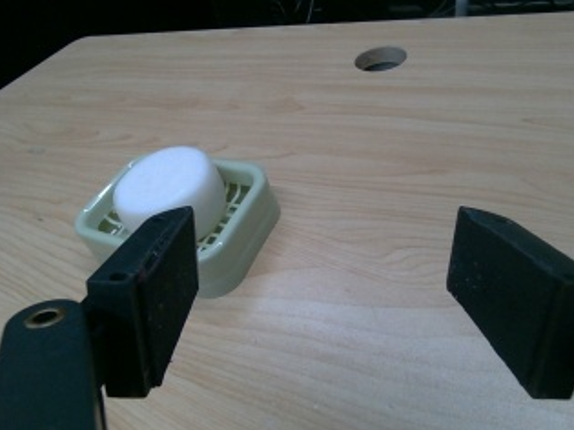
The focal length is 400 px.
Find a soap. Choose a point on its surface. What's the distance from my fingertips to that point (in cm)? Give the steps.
Where the fingertips would meet: at (322, 241), depth ≈ 11.2 cm
Soap: at (170, 184), depth ≈ 23.3 cm
Forward = object depth − fingertip depth = 23.3 − 11.2 = 12.1 cm
Right of the fingertips ≈ -8.0 cm
Down from the fingertips ≈ -2.6 cm
Straight-line distance = √(forward² + right² + down²) = √(12.1² + (-8.0)² + (-2.6)²) = 14.7 cm
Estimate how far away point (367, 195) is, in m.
0.264
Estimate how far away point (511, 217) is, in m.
0.226
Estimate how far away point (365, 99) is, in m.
0.342
